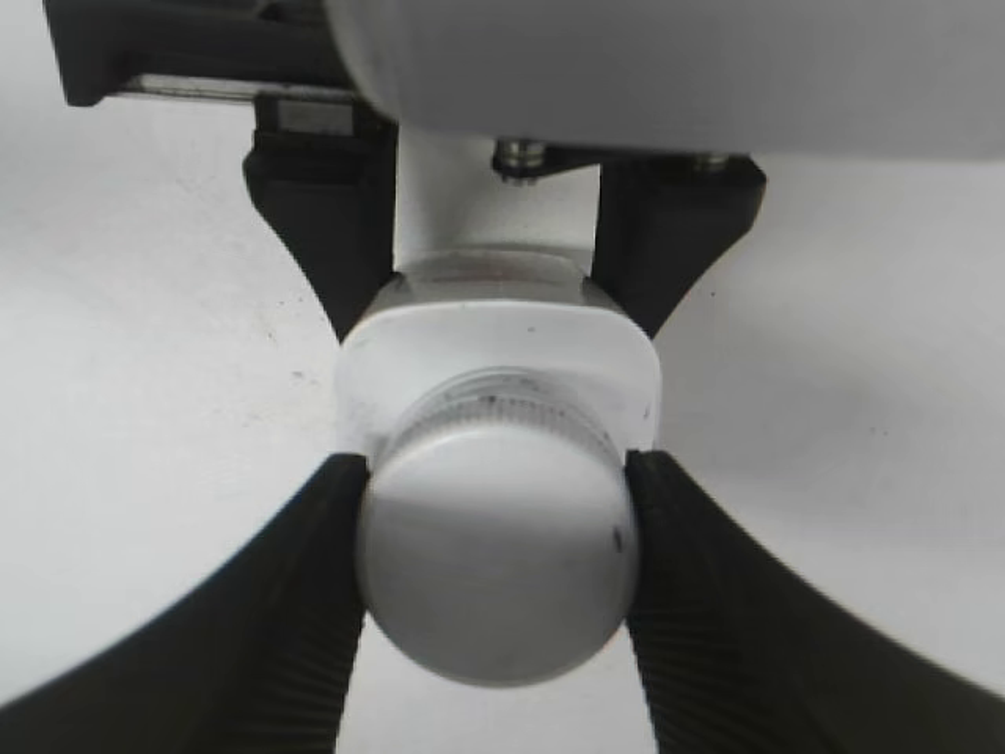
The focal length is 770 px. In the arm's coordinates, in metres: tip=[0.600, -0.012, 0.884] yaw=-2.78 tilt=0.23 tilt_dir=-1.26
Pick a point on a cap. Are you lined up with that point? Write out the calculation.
Cap: at (498, 574)
Spot straight below the gripper: (498, 510)
Error right in the image ≈ -0.001 m
Error up in the image ≈ 0.000 m
Image right, in the arm's axes = (cos(yaw), sin(yaw)) = (cos(-2.78), sin(-2.78)) = (-0.935, -0.354)
Image up, in the arm's axes = (-sin(yaw), cos(yaw)) = (0.354, -0.935)
Move = error right × image right + error up × image up = -0.001 × (-0.935, -0.354) + 0.000 × (0.354, -0.935) = (0.001, 0.000) m
Target = tip + move = (0.600, -0.012) + (0.001, 0.000) = (0.601, -0.012) m
Distance to move = √(0.001² + 0.000²) = 0.001 m
Lined up (within 0.02 m)? 0.001 < 0.02, so yes
